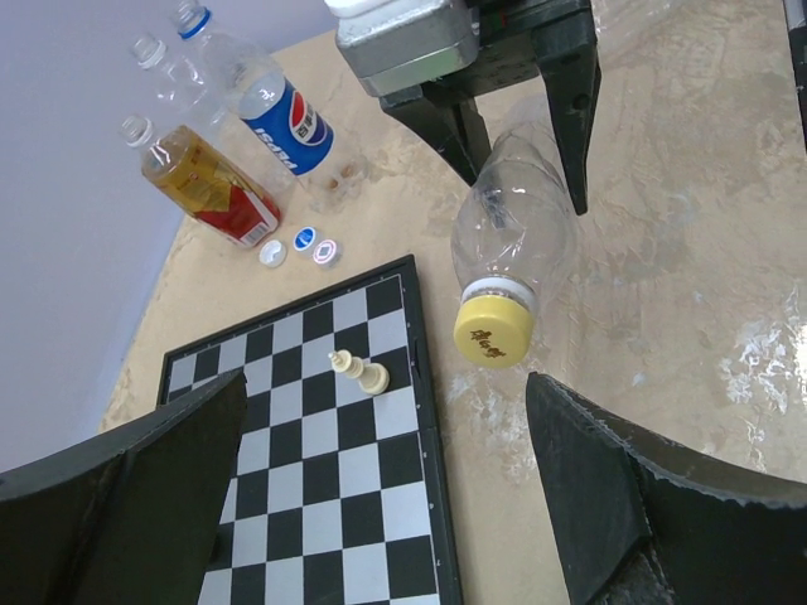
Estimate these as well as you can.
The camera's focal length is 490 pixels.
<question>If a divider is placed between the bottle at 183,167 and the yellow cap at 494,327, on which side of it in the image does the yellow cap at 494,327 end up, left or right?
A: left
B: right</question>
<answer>B</answer>
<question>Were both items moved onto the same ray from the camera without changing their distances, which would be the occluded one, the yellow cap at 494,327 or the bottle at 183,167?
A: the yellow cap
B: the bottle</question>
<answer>B</answer>
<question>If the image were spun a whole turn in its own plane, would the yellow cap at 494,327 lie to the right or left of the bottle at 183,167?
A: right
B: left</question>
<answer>A</answer>
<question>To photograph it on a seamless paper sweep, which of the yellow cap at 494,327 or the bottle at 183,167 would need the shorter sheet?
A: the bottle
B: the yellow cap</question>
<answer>B</answer>
